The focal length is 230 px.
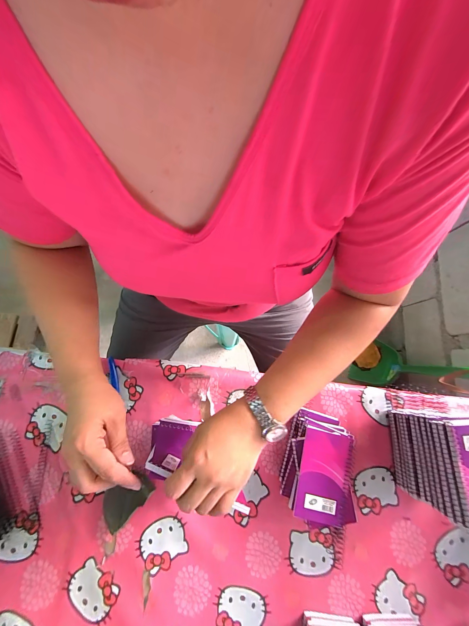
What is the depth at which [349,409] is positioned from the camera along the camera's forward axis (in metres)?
0.454

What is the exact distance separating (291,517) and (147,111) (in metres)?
0.582

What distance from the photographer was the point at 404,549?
0.408 m

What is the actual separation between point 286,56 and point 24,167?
0.631 feet

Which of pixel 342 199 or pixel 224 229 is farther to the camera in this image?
pixel 224 229

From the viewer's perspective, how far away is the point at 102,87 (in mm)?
145

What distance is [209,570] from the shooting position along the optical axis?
0.398m

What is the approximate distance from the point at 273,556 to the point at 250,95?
615 mm

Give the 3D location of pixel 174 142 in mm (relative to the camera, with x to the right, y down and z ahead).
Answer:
(-44, -124, 170)

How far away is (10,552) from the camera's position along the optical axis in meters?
0.395

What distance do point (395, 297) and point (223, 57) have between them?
0.281 m

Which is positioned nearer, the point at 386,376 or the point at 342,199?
the point at 342,199

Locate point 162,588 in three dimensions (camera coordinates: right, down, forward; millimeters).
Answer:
(-120, 460, 390)

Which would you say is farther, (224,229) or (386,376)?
(386,376)

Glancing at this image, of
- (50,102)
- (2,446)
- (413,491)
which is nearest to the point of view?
(50,102)

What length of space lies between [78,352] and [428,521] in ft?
2.088

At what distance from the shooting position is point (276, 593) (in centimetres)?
39.1

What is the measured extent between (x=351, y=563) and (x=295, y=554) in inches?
3.85

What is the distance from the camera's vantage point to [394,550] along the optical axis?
0.407 m

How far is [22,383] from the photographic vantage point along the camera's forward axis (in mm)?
451

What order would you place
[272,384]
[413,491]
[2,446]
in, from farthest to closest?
[2,446] > [413,491] > [272,384]

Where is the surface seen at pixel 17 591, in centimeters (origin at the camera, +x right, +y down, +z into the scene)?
(-35.7, 45.9, 38.4)

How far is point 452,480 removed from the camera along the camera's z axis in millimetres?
320
